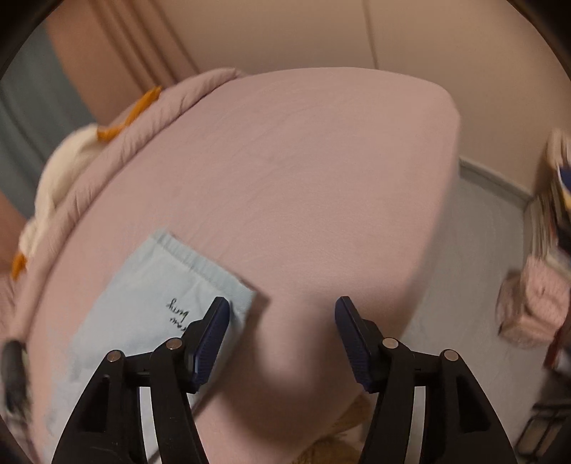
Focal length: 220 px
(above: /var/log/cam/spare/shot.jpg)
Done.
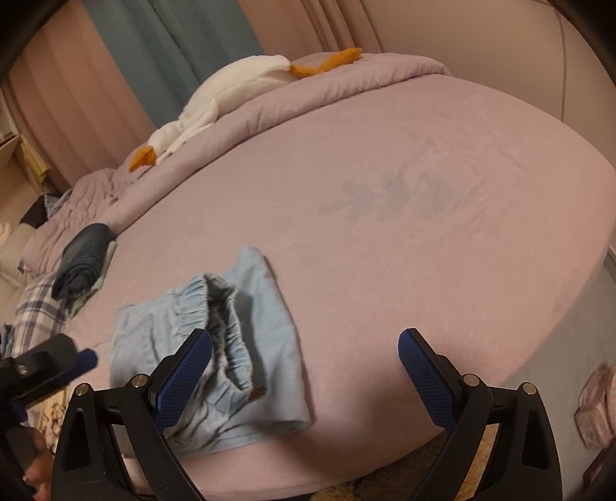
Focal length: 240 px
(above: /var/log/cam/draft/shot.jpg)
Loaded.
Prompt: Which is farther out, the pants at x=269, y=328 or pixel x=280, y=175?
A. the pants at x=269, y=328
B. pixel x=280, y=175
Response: B

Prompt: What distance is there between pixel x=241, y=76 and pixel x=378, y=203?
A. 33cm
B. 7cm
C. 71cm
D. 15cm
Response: C

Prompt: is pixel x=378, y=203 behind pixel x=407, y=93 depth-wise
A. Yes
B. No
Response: B

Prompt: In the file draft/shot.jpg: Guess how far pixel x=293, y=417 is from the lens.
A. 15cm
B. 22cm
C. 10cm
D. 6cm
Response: A

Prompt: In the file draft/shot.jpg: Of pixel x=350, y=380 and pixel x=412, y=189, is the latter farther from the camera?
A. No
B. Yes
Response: B

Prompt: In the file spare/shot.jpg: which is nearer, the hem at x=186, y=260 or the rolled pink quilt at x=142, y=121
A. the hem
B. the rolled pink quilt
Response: A

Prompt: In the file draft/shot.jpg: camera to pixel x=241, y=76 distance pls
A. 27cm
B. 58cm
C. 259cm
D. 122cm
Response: B

